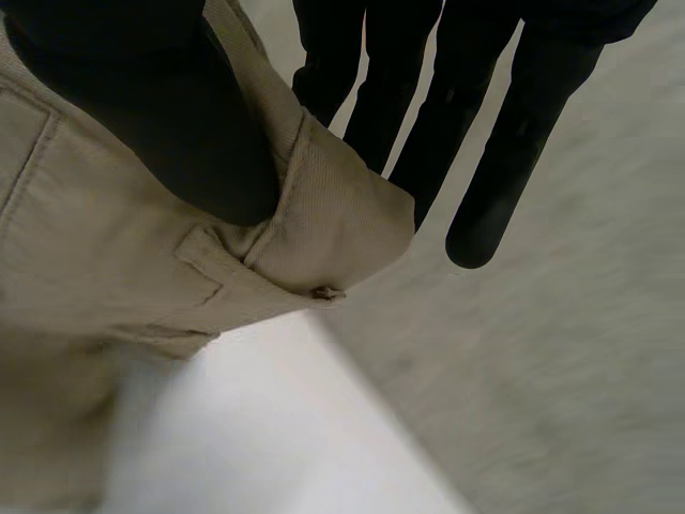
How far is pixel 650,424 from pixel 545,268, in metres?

0.224 m

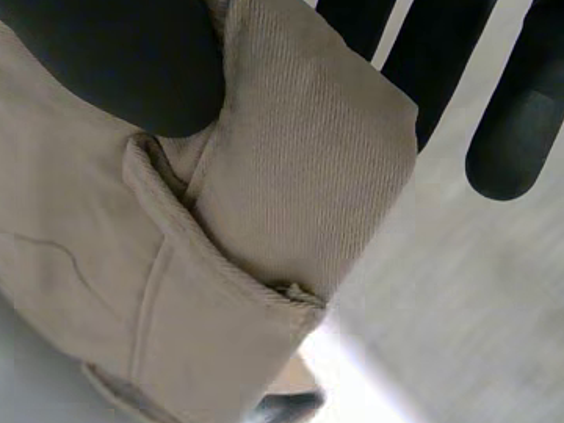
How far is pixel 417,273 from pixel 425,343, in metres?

0.064 m

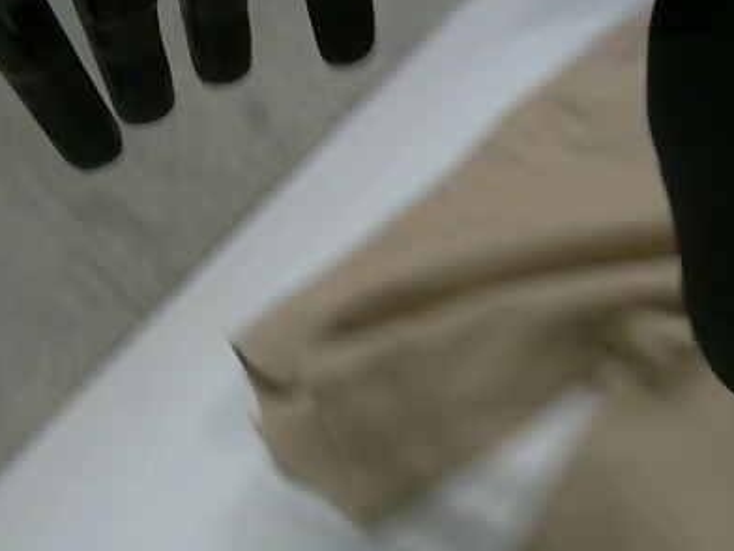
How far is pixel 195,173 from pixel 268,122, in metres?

0.098 m

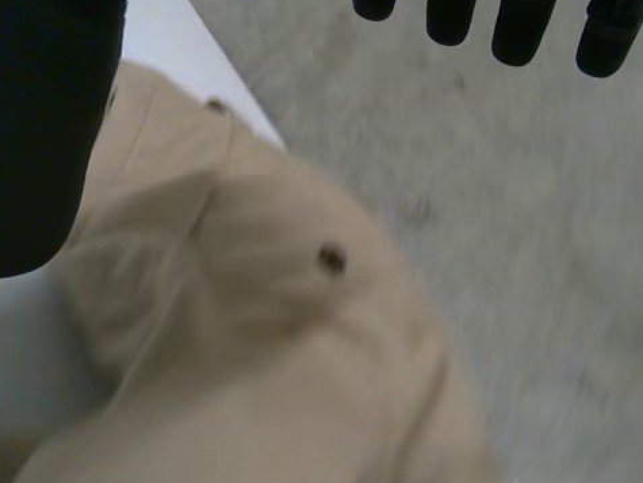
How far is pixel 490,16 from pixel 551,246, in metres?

0.207 m

